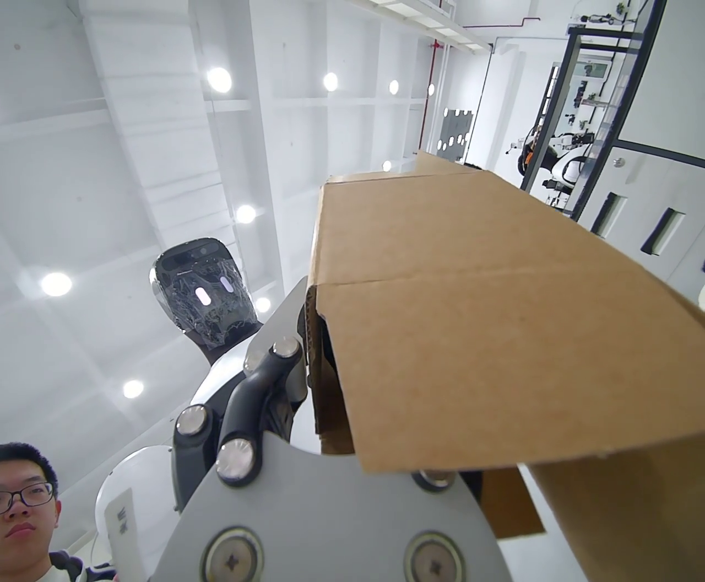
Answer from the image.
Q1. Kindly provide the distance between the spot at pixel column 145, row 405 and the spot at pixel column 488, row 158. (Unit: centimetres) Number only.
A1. 787.3

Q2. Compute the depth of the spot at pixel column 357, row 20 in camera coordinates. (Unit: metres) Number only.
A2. 4.255

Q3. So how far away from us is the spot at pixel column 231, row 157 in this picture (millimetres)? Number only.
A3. 3947

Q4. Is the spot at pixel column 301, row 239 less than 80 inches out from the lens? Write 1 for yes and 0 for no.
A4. 0

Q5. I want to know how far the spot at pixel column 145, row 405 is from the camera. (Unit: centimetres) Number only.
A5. 393.0

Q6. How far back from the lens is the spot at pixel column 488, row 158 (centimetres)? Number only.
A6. 556.3

